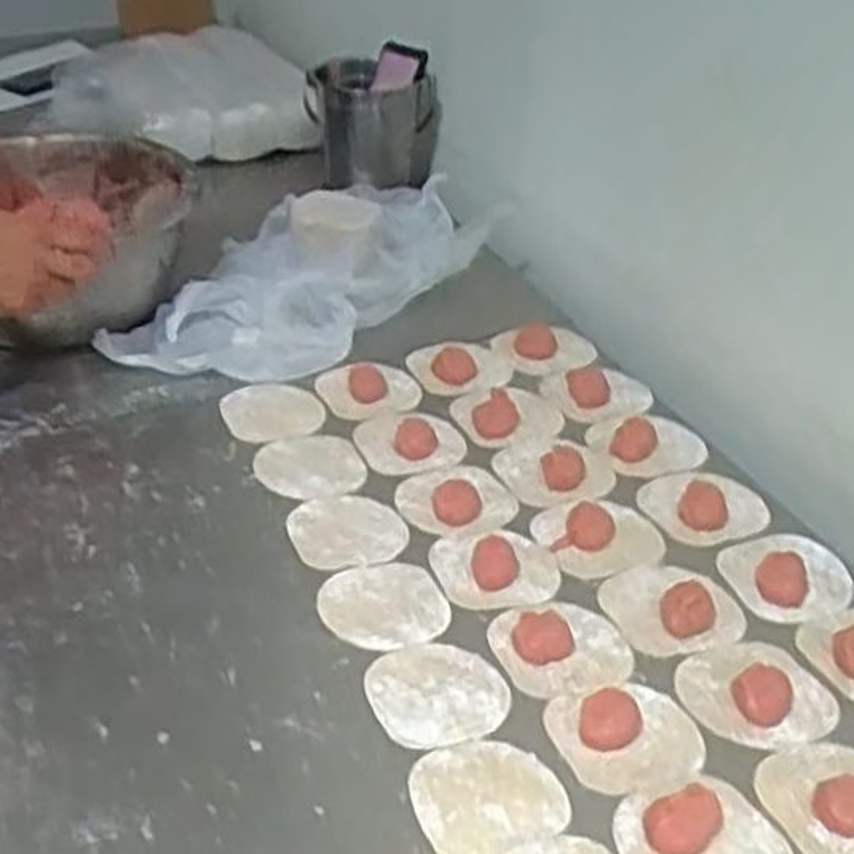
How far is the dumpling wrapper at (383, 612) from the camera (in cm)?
72.5
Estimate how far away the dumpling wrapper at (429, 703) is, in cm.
65.9
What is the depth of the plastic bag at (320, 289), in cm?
102.9
